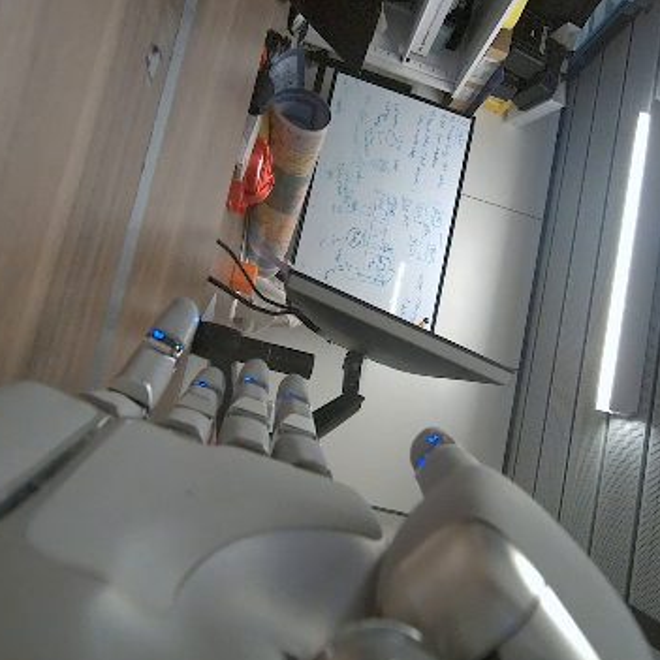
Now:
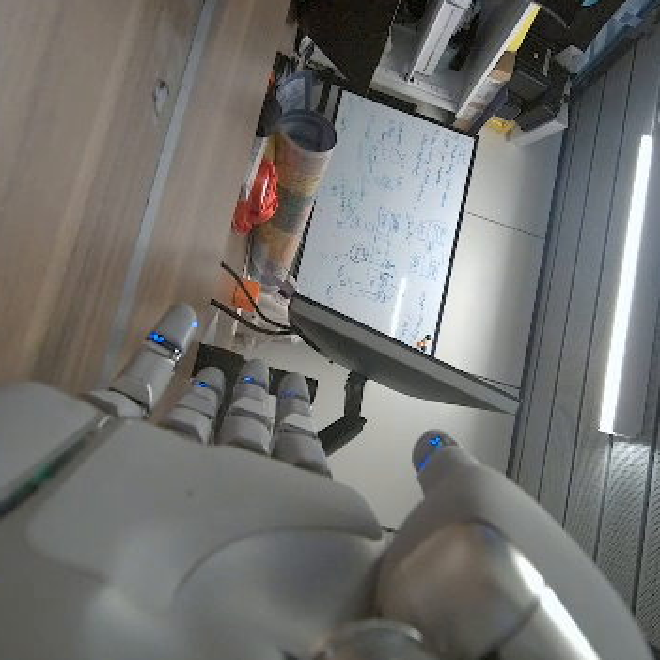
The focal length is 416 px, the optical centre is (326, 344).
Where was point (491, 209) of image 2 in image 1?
[488, 191]
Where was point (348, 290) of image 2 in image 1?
[347, 275]
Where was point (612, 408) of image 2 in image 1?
[608, 386]
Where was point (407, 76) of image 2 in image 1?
[402, 56]
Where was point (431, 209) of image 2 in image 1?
[428, 192]
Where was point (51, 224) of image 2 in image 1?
[53, 177]
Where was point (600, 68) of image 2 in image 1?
[597, 46]
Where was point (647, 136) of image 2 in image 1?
[645, 113]
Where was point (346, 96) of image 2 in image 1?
[341, 78]
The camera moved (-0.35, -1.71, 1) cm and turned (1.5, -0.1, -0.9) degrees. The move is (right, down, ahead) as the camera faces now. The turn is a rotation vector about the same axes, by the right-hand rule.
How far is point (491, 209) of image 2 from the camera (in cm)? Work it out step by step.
In image 1: (488, 191)
Lens distortion: small, but non-square pixels can throw off triangulation
Depth by eye: about 237.4 cm
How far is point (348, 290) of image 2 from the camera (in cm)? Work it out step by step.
In image 1: (347, 275)
Lens distortion: small
With the camera's turn undone = (347, 275) rotated by (-1.5, 0.1, 0.9) degrees = (349, 286)
Disparity in y = 286 - 290 = -4 px, too small to triangulate
Depth by eye: about 199.2 cm
